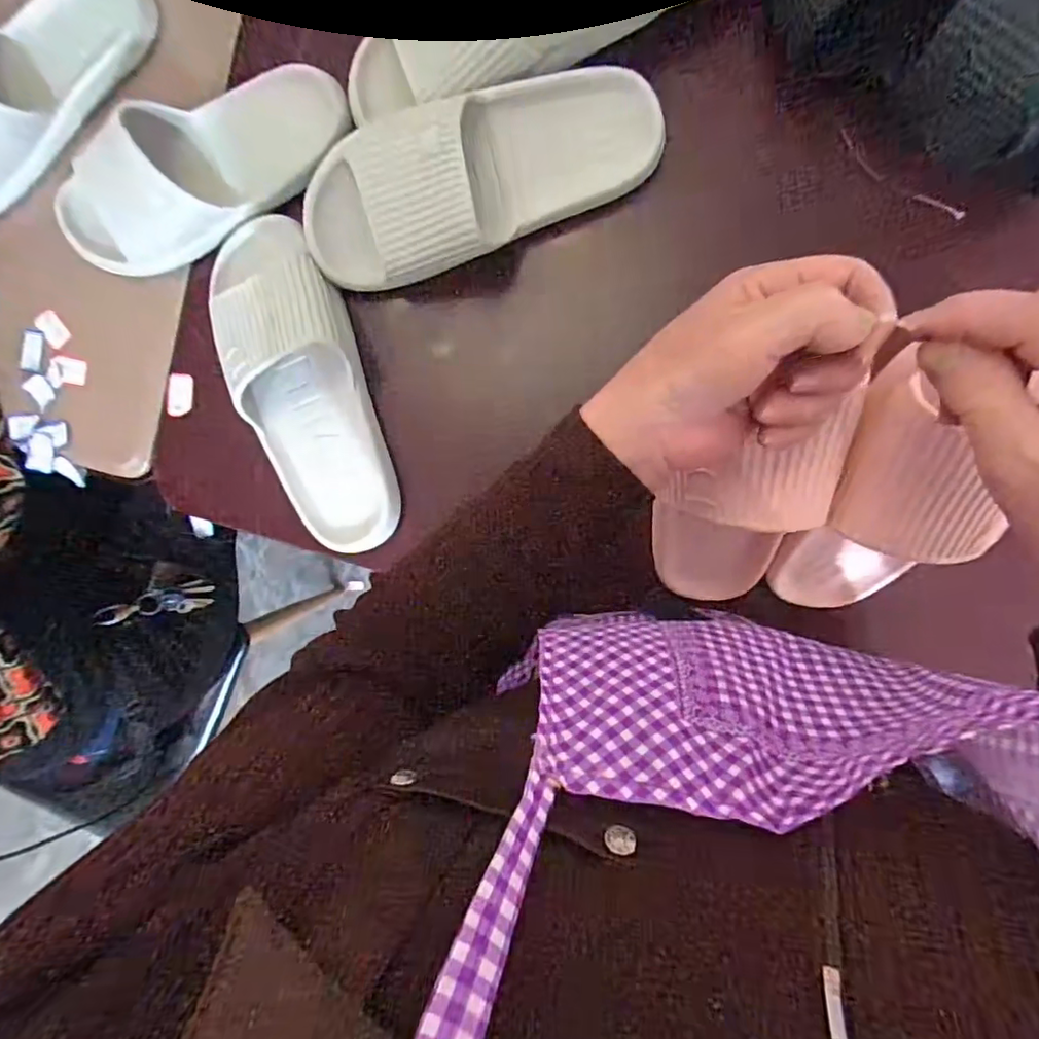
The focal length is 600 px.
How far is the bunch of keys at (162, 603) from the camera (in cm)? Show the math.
Edges: (94, 615), (214, 596)
Actual size across the view ≈ 15.9 cm
Apparent size = √((214 - 94)² + (615 - 596)²) = 121 px
Depth = focal length · actual size / apparent size = 600 · 15.9 / 121 = 78.8 cm
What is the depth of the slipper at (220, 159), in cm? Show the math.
Edges: (69, 244), (330, 75)
Actual size across the view ≈ 25.1 cm
Apparent size = √((330 - 69)² + (244 - 75)²) = 311 px
Depth = focal length · actual size / apparent size = 600 · 25.1 / 311 = 48.4 cm
